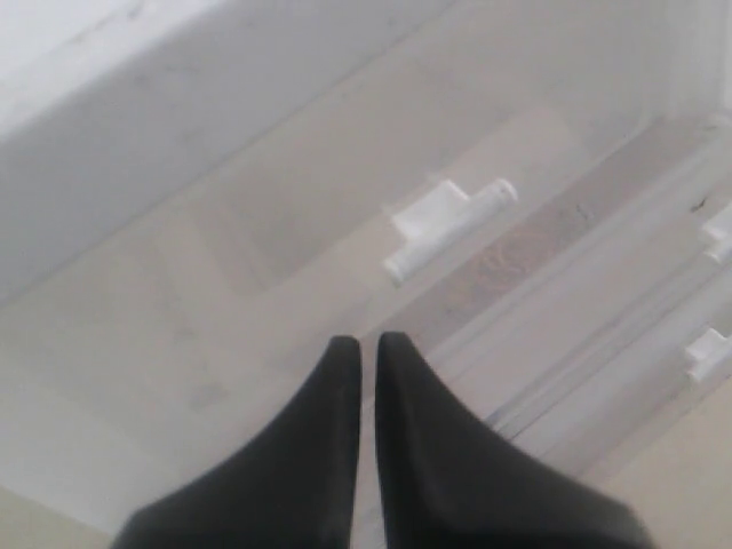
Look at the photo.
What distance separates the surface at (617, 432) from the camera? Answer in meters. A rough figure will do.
Seen from the camera, the surface at (617, 432) lies at a depth of 0.26 m.
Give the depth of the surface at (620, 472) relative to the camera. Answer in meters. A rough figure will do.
In this image, the depth of the surface at (620, 472) is roughly 0.25 m.
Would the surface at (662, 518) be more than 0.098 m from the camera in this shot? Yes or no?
Yes
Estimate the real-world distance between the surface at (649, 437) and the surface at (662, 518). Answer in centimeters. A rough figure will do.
The direct distance between the surface at (649, 437) and the surface at (662, 518) works out to 3 cm.
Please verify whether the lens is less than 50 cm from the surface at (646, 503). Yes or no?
Yes
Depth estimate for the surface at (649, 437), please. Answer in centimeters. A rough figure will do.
In this image, the depth of the surface at (649, 437) is roughly 26 cm.
